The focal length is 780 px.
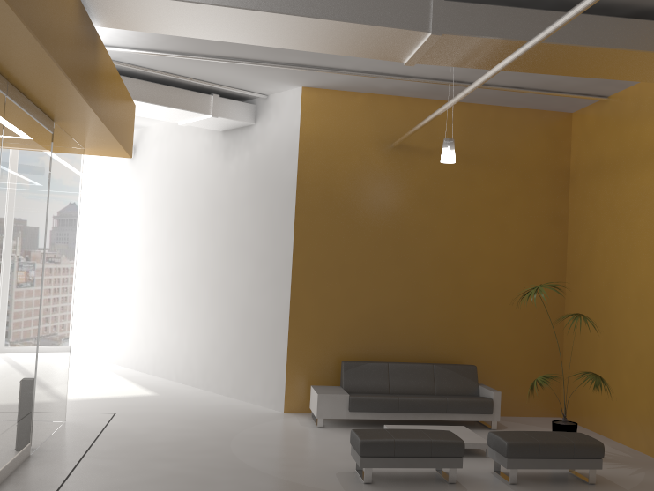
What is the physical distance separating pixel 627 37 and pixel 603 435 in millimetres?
5399

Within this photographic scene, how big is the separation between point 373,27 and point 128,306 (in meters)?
9.73

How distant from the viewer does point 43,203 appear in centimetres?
777

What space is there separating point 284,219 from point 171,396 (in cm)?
318

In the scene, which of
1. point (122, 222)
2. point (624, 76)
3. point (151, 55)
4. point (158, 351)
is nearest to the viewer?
point (624, 76)

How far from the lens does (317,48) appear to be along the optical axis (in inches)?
290

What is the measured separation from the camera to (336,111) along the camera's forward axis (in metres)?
11.0

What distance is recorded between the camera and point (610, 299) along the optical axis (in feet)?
32.7

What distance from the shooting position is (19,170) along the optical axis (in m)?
6.82

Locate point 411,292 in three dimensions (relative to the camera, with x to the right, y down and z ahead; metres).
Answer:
(1.19, 0.66, 11.01)

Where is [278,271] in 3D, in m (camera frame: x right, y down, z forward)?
(-0.68, 0.37, 11.06)

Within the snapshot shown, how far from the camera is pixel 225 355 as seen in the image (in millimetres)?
12044

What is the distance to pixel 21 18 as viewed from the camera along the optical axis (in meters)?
4.66

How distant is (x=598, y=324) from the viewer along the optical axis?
10239 mm

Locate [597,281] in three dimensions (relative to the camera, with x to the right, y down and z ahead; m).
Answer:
(3.65, 0.49, 10.36)

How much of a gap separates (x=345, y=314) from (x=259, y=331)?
1345 millimetres

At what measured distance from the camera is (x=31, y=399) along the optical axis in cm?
777

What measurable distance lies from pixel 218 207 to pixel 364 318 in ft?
10.5

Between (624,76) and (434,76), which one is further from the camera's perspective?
(434,76)

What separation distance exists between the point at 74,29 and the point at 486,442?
5846mm

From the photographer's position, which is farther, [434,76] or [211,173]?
[211,173]

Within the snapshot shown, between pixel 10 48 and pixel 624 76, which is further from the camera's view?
pixel 624 76

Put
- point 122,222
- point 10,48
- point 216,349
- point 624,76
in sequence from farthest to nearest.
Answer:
point 122,222 → point 216,349 → point 624,76 → point 10,48
